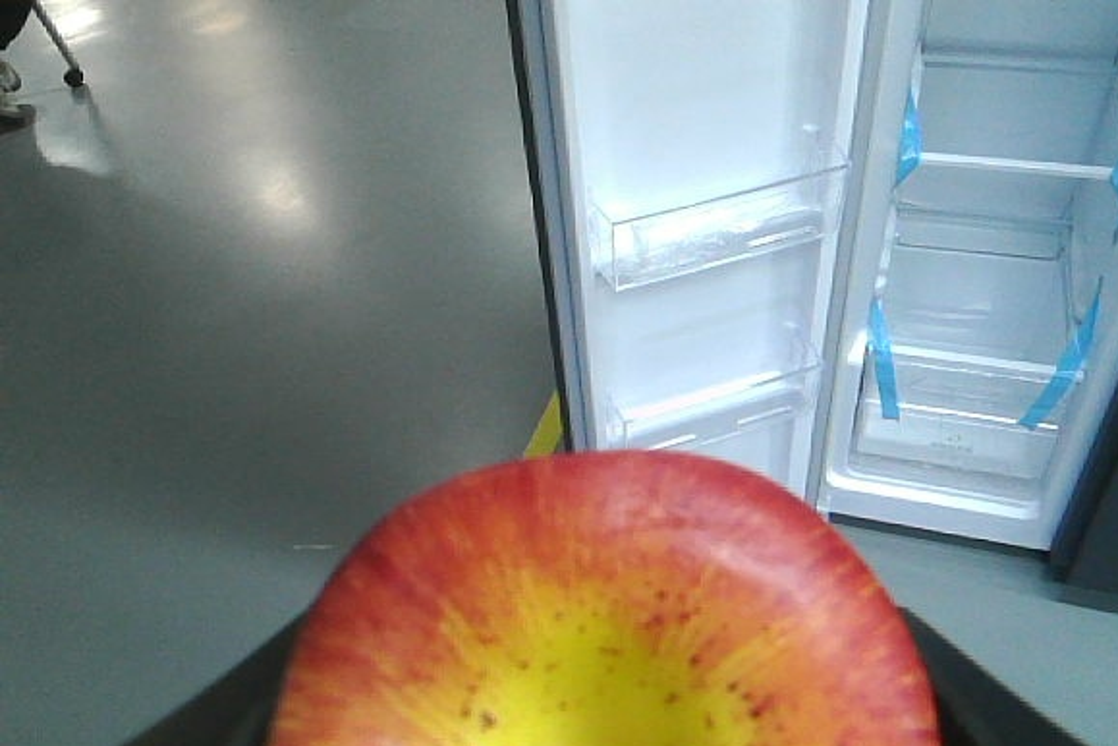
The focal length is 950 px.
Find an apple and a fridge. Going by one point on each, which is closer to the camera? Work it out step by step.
Apple: pixel (603, 687), depth ~ 8.7 cm
Fridge: pixel (860, 240), depth ~ 118.0 cm
Comparison: 8.7 < 118.0
Answer: apple
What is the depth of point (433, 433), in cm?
184.9
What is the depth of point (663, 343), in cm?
115.4
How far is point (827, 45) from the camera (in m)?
0.962
